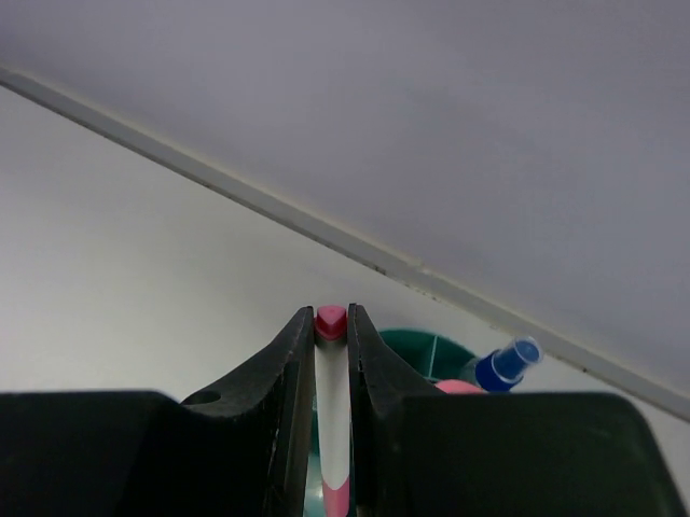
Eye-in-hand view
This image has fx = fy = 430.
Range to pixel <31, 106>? 48.6 centimetres
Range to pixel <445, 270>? 44.7 centimetres
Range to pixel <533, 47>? 26.2 centimetres
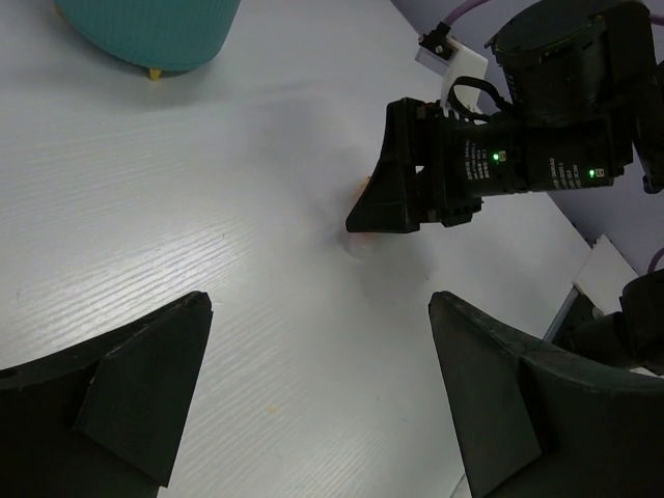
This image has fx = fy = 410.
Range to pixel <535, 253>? 54.8 centimetres
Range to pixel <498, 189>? 29.8 centimetres
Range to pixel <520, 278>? 50.1 centimetres
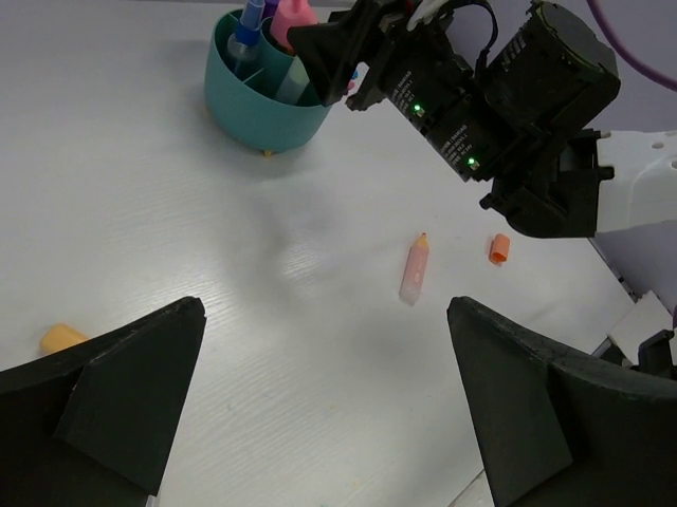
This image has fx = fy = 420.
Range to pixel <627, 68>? 65.1 centimetres
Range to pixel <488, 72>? 27.2 centimetres
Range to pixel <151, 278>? 37.9 centimetres
